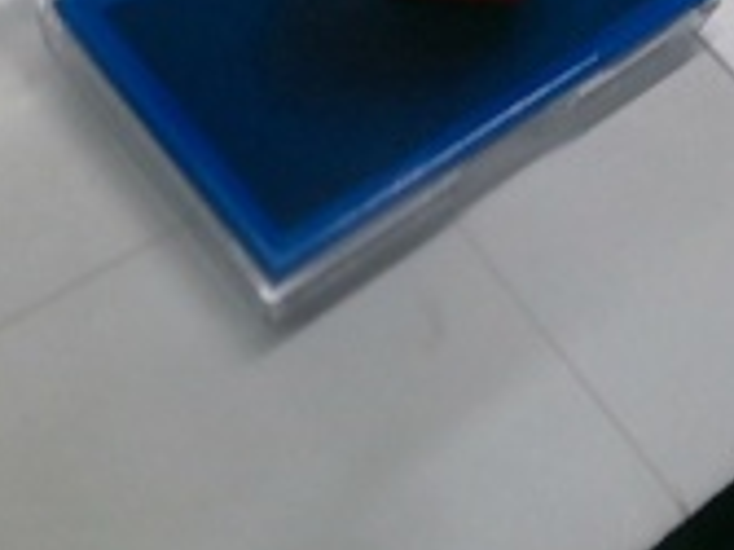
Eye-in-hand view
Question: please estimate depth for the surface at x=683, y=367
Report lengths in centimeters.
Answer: 20.3 cm or so.

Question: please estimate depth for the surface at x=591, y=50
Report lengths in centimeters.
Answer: 21.6 cm or so.

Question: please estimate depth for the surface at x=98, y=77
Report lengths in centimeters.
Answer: 19.9 cm or so.

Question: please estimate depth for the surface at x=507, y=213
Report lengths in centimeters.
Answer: 21.3 cm or so.

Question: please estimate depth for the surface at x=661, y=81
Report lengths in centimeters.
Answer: 23.4 cm or so.

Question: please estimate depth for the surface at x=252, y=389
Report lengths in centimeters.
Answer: 18.7 cm or so.

